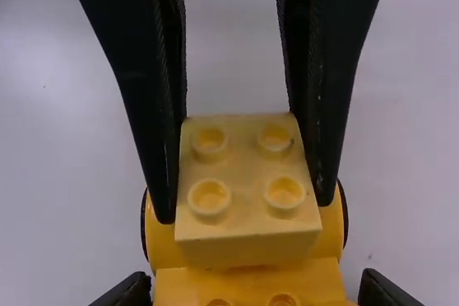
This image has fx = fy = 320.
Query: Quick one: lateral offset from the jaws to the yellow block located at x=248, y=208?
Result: Left: 0.2 centimeters.
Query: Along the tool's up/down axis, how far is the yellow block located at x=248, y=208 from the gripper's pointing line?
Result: Up: 3.2 centimeters.
